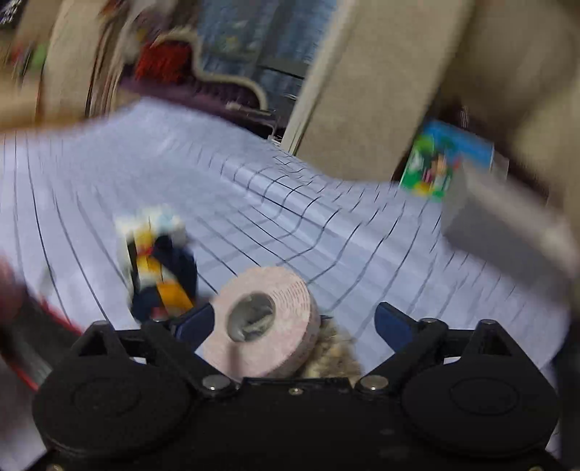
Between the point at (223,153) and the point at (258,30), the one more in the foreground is the point at (223,153).
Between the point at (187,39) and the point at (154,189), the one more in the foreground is the point at (154,189).
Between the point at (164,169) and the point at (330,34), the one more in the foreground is the point at (164,169).
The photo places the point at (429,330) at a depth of 8.2 cm.
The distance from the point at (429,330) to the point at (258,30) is 243.0 cm.
